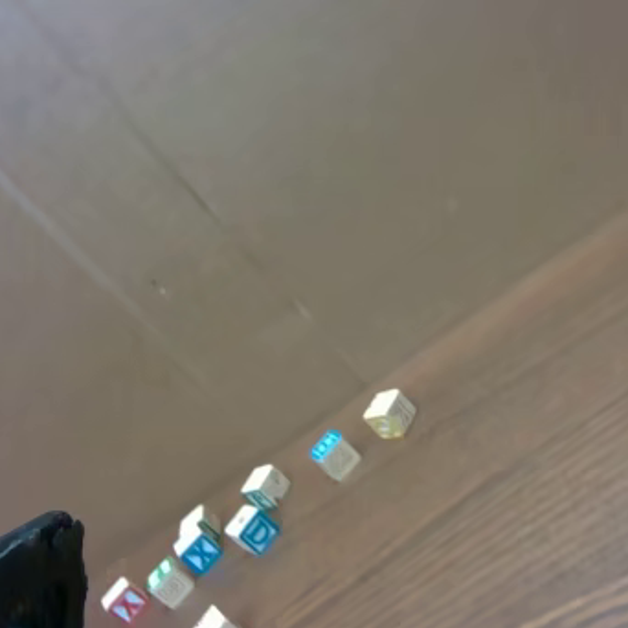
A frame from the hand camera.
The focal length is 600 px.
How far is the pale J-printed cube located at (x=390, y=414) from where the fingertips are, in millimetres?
424 millimetres

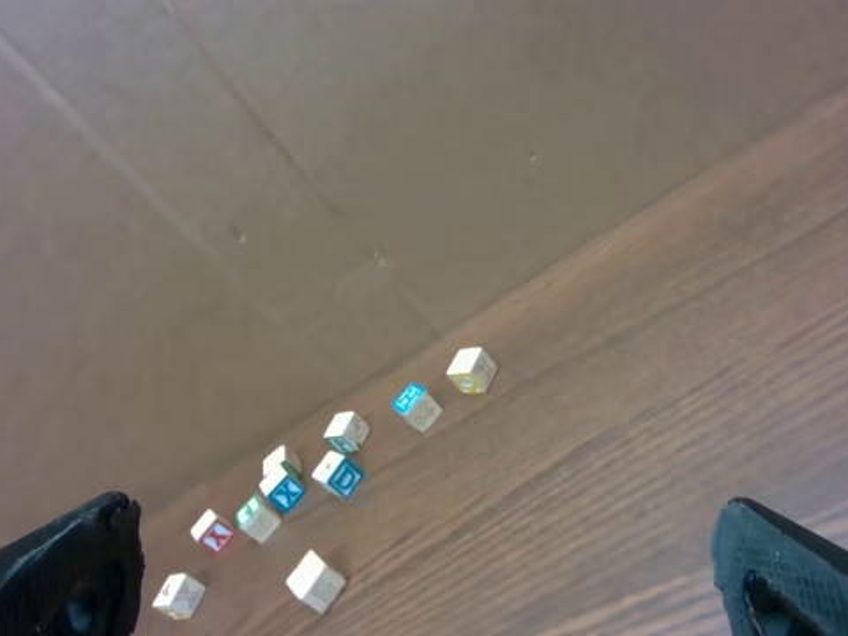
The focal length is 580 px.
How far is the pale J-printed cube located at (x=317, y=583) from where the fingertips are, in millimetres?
397 millimetres

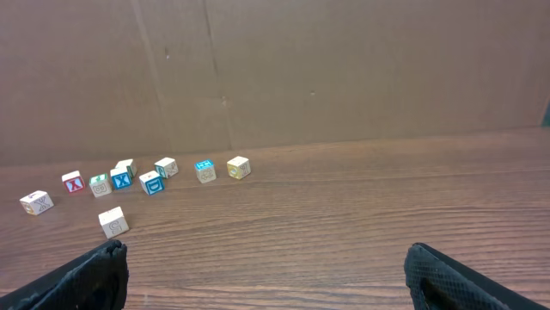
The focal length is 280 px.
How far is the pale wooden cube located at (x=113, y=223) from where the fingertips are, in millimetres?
389 millimetres

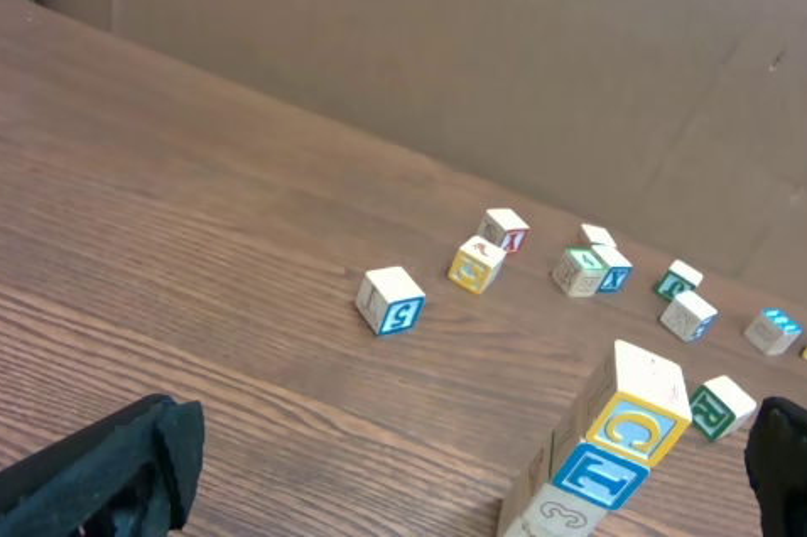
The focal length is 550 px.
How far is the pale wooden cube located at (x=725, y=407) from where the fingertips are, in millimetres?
344 millimetres

